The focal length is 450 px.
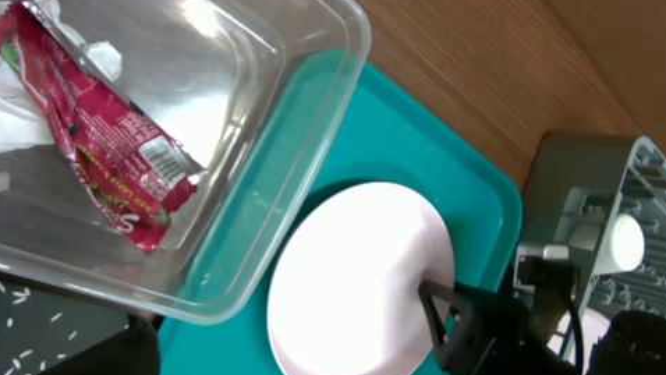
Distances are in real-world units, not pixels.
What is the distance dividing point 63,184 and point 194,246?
83mm

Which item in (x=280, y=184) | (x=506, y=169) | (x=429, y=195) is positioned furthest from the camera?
(x=506, y=169)

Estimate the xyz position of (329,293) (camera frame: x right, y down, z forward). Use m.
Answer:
(-0.002, 0.087, 0.373)

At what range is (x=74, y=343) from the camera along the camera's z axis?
288 mm

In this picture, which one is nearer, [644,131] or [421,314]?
[421,314]

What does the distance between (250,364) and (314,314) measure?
6.1 centimetres

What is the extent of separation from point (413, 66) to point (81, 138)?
26.8 centimetres

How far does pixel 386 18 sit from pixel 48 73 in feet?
0.833

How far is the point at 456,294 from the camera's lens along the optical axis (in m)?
0.367

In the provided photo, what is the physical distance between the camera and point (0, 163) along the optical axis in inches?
10.35

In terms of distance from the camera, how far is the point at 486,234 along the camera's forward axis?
0.465 m

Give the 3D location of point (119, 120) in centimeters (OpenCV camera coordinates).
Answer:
(-11.6, -3.7, 25.9)

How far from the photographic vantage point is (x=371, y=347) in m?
0.403

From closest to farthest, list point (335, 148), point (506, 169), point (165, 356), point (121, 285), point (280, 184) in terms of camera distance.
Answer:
1. point (280, 184)
2. point (121, 285)
3. point (165, 356)
4. point (335, 148)
5. point (506, 169)

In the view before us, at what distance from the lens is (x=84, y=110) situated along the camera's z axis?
0.804 ft

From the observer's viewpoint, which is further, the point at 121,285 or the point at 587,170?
the point at 587,170

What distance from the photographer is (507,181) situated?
45.6 centimetres

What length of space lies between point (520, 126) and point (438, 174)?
13.6 centimetres

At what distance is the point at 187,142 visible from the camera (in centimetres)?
30.9

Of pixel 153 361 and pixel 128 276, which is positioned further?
pixel 128 276

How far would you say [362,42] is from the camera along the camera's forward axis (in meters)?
0.250

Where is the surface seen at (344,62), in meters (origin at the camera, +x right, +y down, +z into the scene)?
(0.007, -0.070, 0.252)

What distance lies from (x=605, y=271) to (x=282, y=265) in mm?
320
